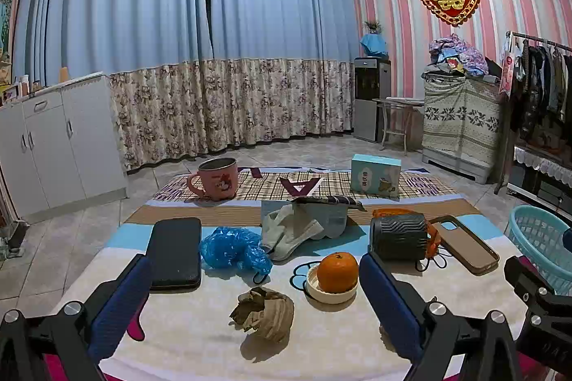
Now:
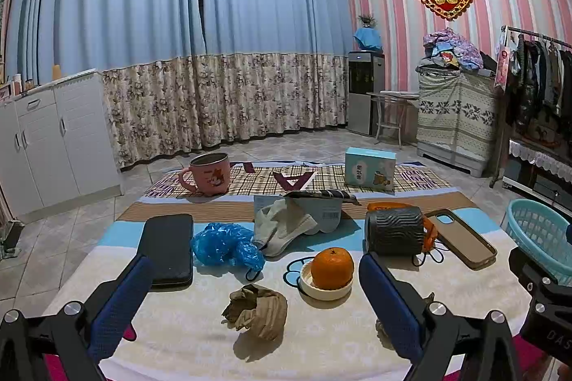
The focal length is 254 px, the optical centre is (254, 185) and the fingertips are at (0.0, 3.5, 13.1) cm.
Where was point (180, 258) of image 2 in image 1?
[189, 261]
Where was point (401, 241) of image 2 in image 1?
[404, 247]
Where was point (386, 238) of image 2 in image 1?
[390, 243]
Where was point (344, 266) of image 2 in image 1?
[350, 271]
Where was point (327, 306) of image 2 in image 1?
[332, 309]
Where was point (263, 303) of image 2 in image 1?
[271, 305]
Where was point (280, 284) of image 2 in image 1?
[287, 287]
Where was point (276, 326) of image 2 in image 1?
[283, 328]
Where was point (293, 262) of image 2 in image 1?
[300, 266]
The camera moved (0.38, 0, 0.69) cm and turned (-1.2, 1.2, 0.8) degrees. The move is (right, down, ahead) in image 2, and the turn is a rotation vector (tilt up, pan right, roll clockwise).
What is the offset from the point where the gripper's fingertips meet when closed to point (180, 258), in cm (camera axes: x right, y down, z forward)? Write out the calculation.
Match in image 1: (189, 261)
Lens distortion: small
With the camera's turn undone = (189, 261) rotated by (1.2, -1.2, -0.8) degrees = (185, 257)
Parallax in x = 185 − 180 = 5 px, too small to triangulate
Depth ≈ 30.5 cm
Right of the camera ≈ -9.4 cm
Down from the camera ≈ 9.4 cm
Offset = (right, down, depth) − fingertips = (-9.4, 9.4, 30.5) − (0.0, 3.5, 13.1) = (-9.4, 5.9, 17.4) cm
Between the fingers? no
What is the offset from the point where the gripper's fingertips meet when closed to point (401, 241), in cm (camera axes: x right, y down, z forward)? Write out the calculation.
Match in image 1: (404, 247)
Lens distortion: too large to triangulate
Depth ≈ 26.9 cm
Right of the camera ≈ 18.1 cm
Down from the camera ≈ 6.9 cm
Offset = (right, down, depth) − fingertips = (18.1, 6.9, 26.9) − (0.0, 3.5, 13.1) = (18.1, 3.4, 13.8) cm
Between the fingers? no
